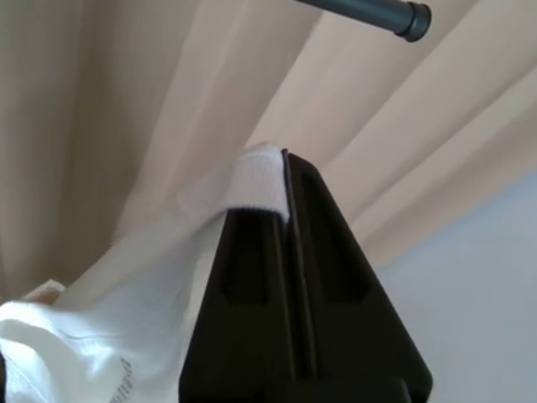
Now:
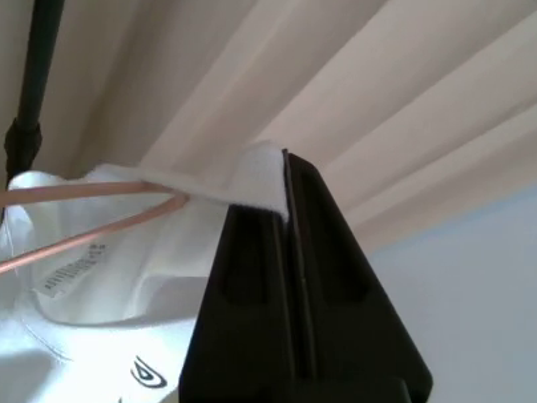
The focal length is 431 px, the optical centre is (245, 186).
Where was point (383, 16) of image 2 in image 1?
[312, 49]
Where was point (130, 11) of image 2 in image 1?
[66, 89]
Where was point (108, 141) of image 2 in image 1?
[86, 207]
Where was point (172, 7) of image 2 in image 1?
[104, 79]
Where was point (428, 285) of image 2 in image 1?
[438, 294]
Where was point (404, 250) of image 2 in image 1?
[409, 261]
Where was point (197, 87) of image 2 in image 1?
[153, 144]
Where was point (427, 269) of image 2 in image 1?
[434, 278]
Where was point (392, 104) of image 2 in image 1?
[351, 126]
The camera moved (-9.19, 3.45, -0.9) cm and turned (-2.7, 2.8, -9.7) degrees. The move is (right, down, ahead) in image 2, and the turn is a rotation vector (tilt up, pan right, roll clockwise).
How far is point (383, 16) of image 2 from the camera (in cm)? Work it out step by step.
Match in image 1: (312, 49)
Lens distortion: small
Without the rotation = (312, 49) rotated by (2.7, -2.8, 9.7) degrees = (315, 39)
Disparity in x = 315 − 383 = -68 px
Pixels from centre = 315 − 245 = 70 px
Depth = (focal length × move right − pixels from centre × move ahead) ÷ disparity = (431 × (-9.19) − 70 × (-0.9)) ÷ (-68) = (-3960.89 − (-63)) ÷ (-68) = -3897.89 ÷ (-68) = 57.3 cm
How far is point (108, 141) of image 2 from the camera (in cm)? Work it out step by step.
Match in image 1: (86, 207)
Lens distortion: small
Without the rotation = (86, 207) rotated by (2.7, -2.8, 9.7) degrees = (62, 158)
Disparity in x = 62 − 108 = -46 px
Pixels from centre = 62 − 245 = -183 px
Depth = (focal length × move right − pixels from centre × move ahead) ÷ disparity = (431 × (-9.19) − (-183) × (-0.9)) ÷ (-46) = (-3960.89 − 164.7) ÷ (-46) = -4125.59 ÷ (-46) = 89.7 cm
